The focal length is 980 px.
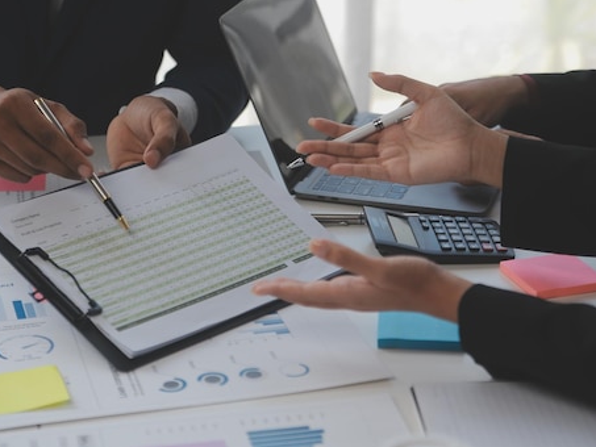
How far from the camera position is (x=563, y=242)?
121 centimetres

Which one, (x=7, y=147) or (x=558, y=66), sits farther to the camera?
(x=558, y=66)

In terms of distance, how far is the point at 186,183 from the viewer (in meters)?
1.32

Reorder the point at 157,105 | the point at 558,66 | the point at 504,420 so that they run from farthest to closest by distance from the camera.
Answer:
the point at 558,66
the point at 157,105
the point at 504,420

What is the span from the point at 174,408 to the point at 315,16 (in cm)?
94

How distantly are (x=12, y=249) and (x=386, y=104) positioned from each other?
2194mm

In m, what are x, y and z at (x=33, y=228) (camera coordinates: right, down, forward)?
(-0.33, 0.01, 1.21)

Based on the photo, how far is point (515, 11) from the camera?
3.13 m

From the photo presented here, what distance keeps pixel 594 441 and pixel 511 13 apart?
2.43 m

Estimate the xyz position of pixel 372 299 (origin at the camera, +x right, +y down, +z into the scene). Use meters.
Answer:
(0.08, 0.08, 0.98)

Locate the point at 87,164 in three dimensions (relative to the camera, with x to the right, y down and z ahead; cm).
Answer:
(-28, -8, 130)

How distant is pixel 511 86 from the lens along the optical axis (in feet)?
5.10

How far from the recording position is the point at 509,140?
121cm

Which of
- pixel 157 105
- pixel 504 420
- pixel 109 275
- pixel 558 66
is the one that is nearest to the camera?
pixel 504 420

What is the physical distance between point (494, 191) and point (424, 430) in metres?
0.64

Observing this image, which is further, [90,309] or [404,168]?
[404,168]

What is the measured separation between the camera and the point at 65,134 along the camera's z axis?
135cm

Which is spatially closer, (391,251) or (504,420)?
(504,420)

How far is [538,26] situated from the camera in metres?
3.17

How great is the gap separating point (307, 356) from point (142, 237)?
0.96ft

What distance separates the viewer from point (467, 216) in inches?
56.0

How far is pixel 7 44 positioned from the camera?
5.64 feet

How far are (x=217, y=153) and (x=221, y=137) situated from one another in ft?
0.11
